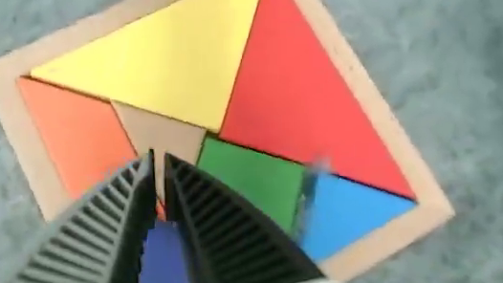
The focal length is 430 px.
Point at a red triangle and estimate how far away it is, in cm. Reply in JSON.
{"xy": [294, 110], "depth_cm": 14.9}
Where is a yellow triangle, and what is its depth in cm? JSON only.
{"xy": [168, 64], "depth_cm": 15.2}
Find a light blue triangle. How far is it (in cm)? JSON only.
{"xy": [347, 209], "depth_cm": 14.1}
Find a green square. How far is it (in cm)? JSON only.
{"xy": [271, 181], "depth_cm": 14.2}
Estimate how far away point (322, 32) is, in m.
0.157
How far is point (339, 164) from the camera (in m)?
0.145
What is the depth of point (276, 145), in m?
0.146
